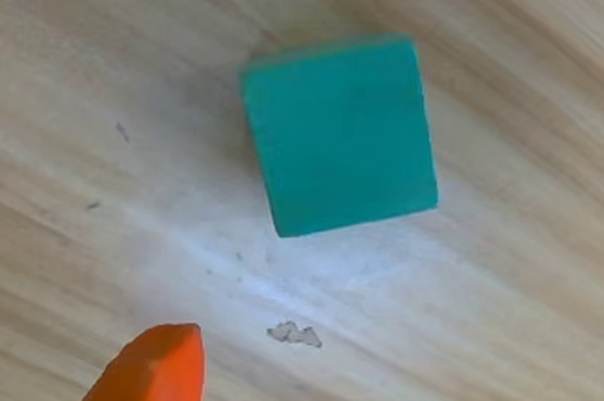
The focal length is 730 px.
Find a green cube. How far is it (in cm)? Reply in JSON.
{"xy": [339, 134], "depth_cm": 16.7}
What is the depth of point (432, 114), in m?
0.208
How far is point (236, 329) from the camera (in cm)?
22.8
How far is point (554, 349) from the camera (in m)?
0.243
